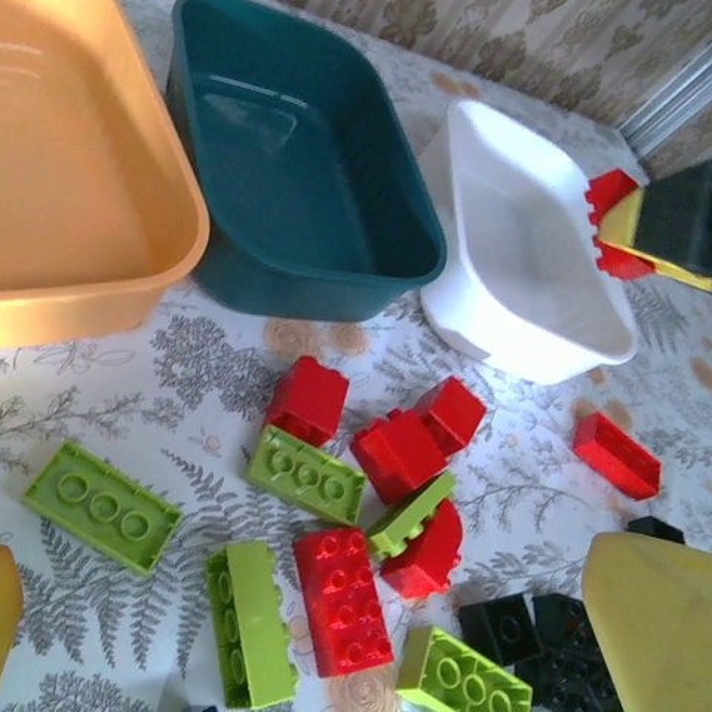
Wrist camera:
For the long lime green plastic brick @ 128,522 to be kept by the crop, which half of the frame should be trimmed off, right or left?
right
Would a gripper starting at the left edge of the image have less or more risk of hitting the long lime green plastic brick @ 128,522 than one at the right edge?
more
